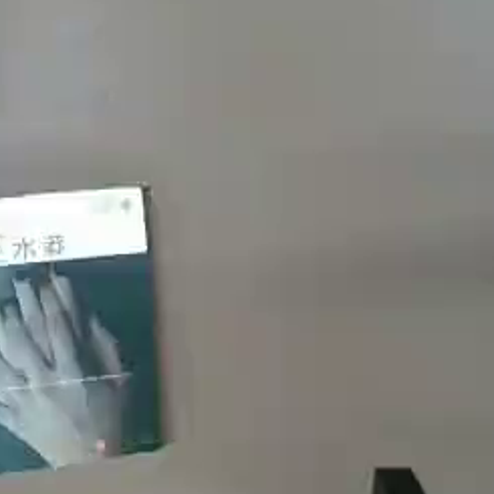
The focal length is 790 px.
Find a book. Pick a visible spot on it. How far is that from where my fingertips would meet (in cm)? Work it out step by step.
Where the fingertips would meet: pixel (147, 478), depth ~ 15.6 cm
Book: pixel (45, 313), depth ~ 59.5 cm
Ahead = object depth - fingertip depth = 59.5 - 15.6 = 43.9 cm
Right of the fingertips ~ -10.1 cm
Down from the fingertips ~ 1.7 cm
Distance = sqrt(ahead**2 + right**2 + down**2) = sqrt(43.9**2 + (-10.1)**2 + 1.7**2) = 45.1 cm
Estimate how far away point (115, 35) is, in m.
0.58
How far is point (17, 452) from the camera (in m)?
0.60
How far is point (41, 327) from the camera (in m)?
0.59
